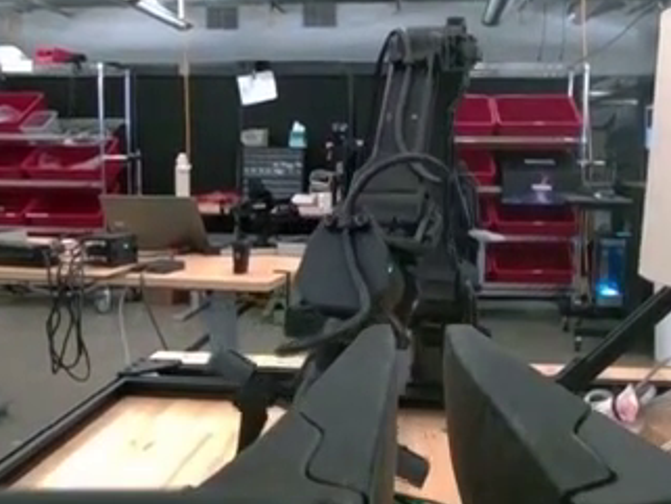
The spot at pixel column 492, row 118 has a depth from the camera of 4.24 m.
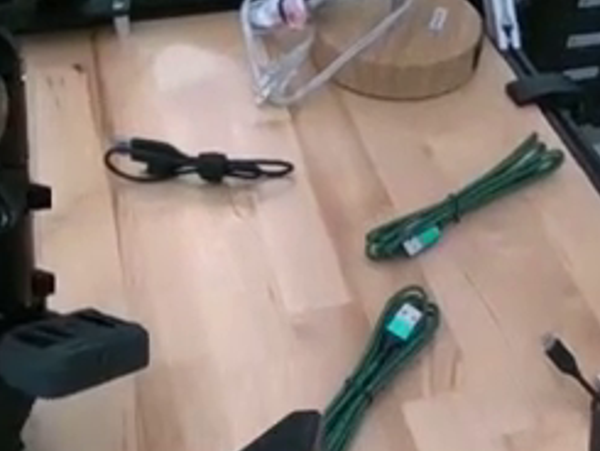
The spot at pixel column 157, row 74 has a depth from the camera of 0.66 m.
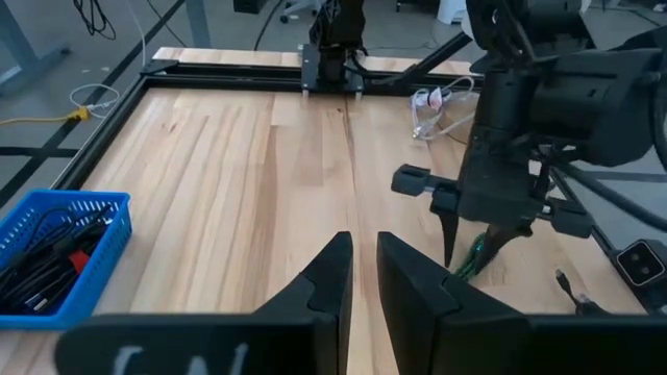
The spot at pixel column 384, row 115 has a depth from the camera of 0.65 m.
